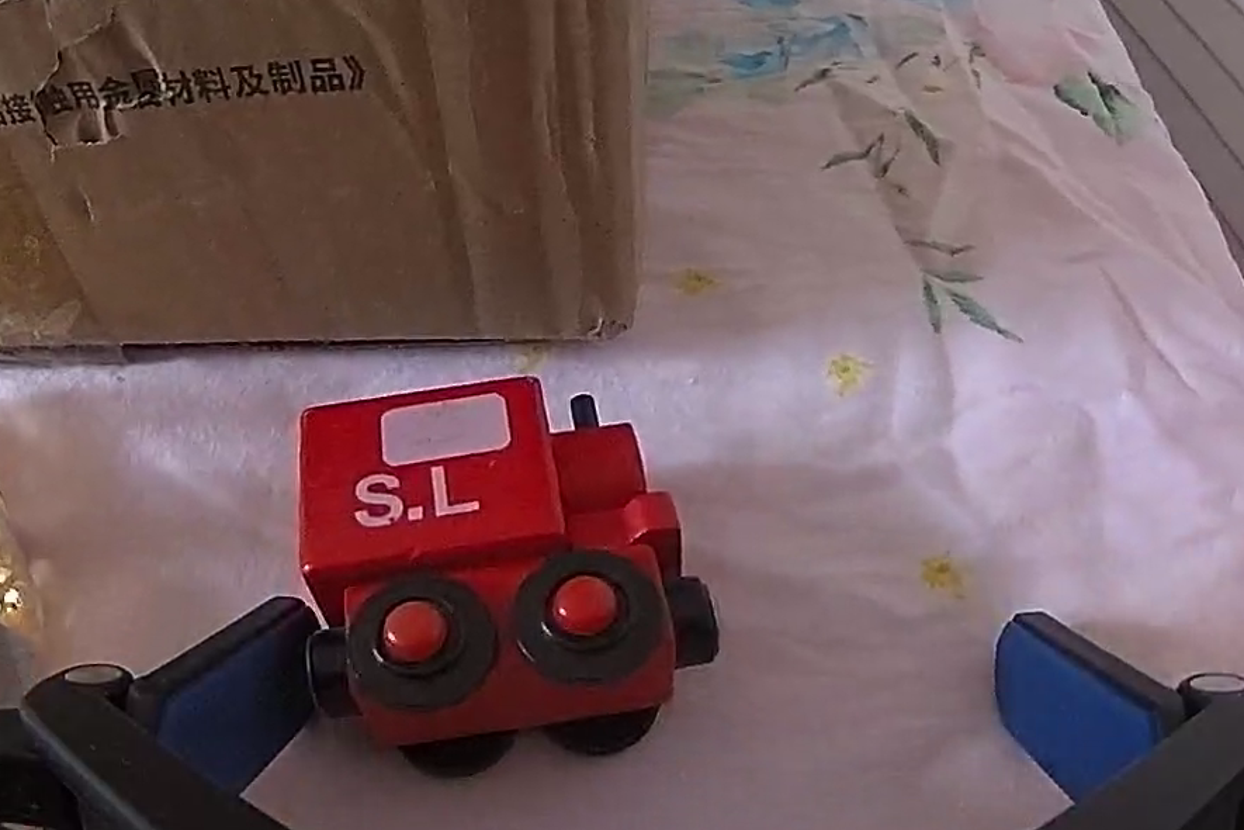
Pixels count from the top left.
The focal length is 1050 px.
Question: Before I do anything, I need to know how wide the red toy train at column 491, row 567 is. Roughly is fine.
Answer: In reality, the red toy train at column 491, row 567 is 50 millimetres wide.

